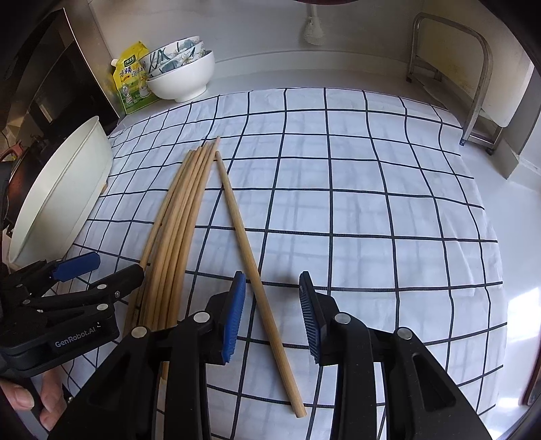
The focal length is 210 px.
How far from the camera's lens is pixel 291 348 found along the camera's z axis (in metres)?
0.111

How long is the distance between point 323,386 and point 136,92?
1.970 feet

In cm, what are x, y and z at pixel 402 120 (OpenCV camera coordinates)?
(14.7, -12.4, 17.5)

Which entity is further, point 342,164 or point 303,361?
point 342,164

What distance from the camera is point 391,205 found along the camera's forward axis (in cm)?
14.4

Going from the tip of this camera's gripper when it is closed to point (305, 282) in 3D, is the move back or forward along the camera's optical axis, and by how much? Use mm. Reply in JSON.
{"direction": "back", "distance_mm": 20}

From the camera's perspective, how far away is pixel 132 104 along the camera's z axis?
1.170ft

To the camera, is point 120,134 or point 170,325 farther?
point 120,134

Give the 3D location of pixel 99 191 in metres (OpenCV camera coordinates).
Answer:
(-0.235, -0.053, 0.207)

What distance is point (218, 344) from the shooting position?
0.070m

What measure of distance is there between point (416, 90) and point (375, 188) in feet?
0.995

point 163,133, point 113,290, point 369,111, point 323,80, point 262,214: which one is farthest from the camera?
point 323,80

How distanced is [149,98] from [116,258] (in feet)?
1.353

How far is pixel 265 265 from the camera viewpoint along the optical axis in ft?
0.458

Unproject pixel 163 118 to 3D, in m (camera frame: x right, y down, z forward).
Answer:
(-0.170, -0.176, 0.259)

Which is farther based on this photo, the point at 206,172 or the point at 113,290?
the point at 206,172

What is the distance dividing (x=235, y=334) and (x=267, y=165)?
0.482 feet

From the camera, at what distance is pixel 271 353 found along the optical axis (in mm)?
111

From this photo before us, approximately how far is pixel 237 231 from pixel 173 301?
2.80 inches

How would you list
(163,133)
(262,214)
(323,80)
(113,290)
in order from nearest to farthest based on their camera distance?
(113,290)
(262,214)
(163,133)
(323,80)

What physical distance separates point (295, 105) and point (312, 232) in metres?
0.159

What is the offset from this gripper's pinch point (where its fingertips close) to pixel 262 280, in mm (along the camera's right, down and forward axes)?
(-7, -4, 6)

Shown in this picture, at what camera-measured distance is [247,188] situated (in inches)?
6.86

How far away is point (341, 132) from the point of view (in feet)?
0.638

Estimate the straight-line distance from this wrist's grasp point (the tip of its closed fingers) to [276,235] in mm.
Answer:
39

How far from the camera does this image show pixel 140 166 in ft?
0.736

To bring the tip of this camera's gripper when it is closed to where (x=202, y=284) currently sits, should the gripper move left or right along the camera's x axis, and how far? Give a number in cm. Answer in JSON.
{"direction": "left", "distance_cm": 5.0}
